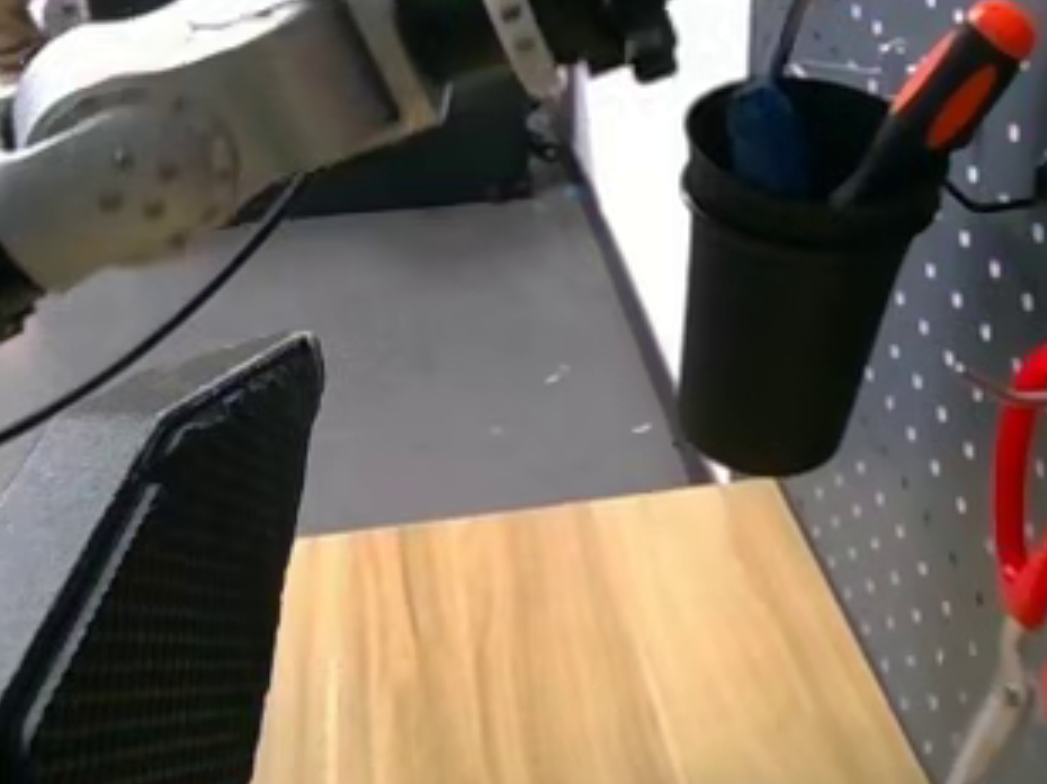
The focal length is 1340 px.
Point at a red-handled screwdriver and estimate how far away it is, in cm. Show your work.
Location: (967, 69)
Opposite edges: (873, 197), (1015, 7)
Span in pixels = sqrt((1015 - 873)^2 + (197 - 7)^2) = 237 px
Real span: about 6.6 cm
Depth = focal length * real span / span in pixels = 1340 * 6.6 / 237 = 37.3 cm
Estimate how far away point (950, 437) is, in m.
0.500
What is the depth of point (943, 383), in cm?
49.8
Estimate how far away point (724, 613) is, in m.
0.626
